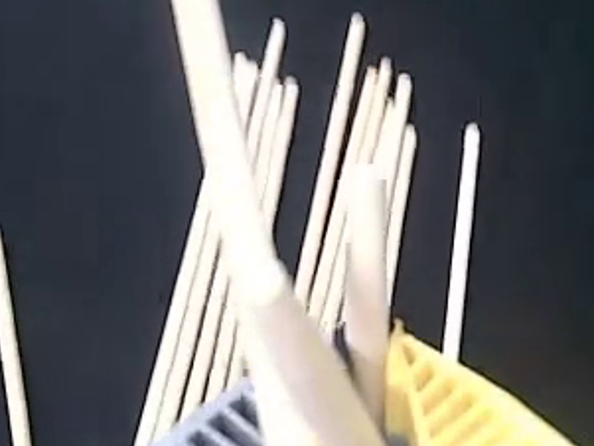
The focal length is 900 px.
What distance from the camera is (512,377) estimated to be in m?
0.318

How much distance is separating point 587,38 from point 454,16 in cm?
5.8

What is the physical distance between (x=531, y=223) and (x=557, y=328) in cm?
4.3

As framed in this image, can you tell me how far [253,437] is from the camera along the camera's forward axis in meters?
0.107

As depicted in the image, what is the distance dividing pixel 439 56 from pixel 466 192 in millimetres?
66

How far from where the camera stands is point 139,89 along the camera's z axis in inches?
15.31

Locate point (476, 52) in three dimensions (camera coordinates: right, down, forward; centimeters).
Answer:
(7.6, -7.3, 37.5)

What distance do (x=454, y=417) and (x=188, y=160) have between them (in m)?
0.275

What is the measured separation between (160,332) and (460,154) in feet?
0.445

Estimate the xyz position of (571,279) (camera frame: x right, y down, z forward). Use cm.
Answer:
(10.3, 2.1, 33.0)

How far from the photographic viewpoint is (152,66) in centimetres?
39.3

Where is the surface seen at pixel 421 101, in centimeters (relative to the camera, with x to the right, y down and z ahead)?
(5.2, -5.1, 36.9)

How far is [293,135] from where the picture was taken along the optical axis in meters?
0.370

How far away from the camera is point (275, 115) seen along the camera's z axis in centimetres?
37.3

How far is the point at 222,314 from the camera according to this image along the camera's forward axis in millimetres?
344

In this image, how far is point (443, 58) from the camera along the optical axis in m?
0.376

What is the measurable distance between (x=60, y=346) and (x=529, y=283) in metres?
0.177

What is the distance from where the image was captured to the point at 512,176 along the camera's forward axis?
350 millimetres
